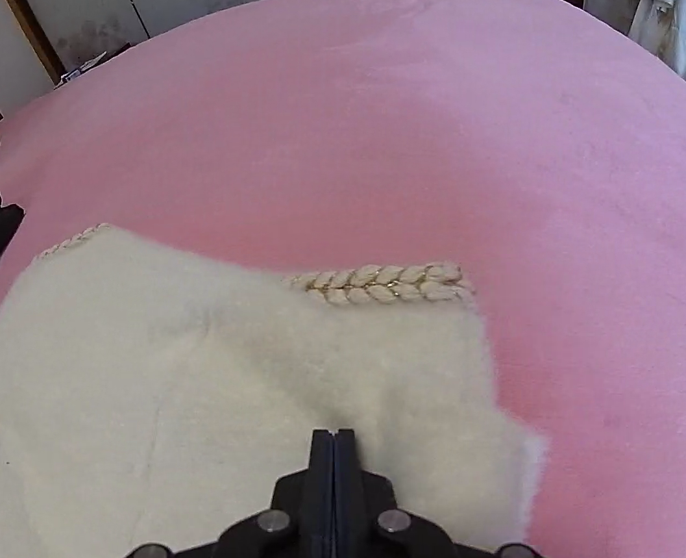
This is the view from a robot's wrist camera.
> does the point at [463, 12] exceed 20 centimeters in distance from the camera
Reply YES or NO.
YES
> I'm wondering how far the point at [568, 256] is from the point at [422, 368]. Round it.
Best guess: 10 centimeters.
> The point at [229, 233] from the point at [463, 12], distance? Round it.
48 centimeters or so.
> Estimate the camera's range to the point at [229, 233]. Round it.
Looks like 24 centimeters.
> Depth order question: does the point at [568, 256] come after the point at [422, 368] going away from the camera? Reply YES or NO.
YES
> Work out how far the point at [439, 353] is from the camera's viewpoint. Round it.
It's about 13 centimeters away.
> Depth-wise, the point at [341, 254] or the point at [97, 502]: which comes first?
It looks like the point at [97, 502] is nearer.
